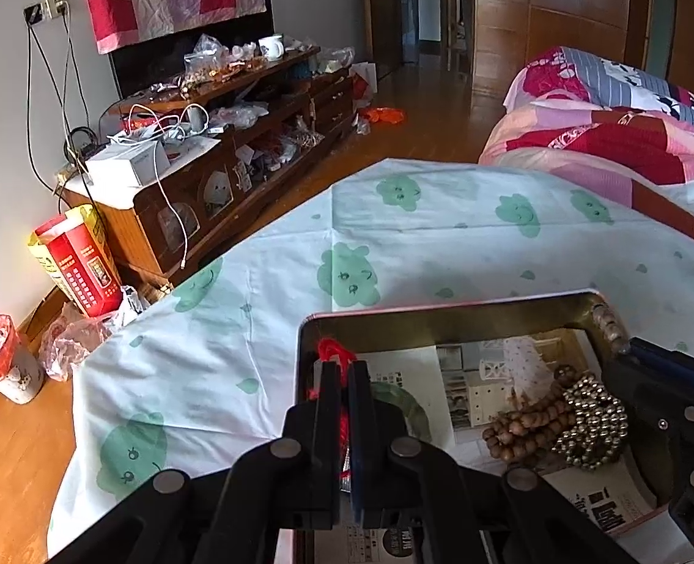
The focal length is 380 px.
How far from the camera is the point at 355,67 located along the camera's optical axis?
2321 mm

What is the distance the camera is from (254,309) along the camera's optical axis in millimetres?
263

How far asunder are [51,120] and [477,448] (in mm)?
1368

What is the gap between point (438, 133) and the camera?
2.034 m

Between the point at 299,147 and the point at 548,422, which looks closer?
the point at 548,422

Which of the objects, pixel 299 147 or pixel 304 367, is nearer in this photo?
pixel 304 367

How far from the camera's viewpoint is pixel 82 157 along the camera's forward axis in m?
0.942

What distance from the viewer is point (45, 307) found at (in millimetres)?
1011

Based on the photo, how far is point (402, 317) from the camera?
213mm

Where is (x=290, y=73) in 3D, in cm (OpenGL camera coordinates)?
(-24.6, 92.5, -147.2)

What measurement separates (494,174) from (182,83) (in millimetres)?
1134

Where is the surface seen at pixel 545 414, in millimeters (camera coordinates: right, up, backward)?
(107, -71, -173)

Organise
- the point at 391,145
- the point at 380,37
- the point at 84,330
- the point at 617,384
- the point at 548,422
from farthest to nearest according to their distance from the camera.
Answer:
the point at 380,37 > the point at 391,145 > the point at 84,330 > the point at 548,422 > the point at 617,384

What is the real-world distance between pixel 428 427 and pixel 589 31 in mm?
3011

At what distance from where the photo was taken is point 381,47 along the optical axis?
2774 mm

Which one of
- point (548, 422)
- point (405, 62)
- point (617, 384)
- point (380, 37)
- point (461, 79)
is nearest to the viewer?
point (617, 384)

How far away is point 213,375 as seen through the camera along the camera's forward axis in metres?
0.222

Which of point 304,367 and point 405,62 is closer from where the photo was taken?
point 304,367

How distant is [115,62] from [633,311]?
139.0 centimetres

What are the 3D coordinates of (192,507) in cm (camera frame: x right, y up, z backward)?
(-3.1, -4.6, -6.2)

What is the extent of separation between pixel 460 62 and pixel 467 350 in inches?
169.84

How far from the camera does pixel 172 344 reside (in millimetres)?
239

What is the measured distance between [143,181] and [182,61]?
0.657 meters
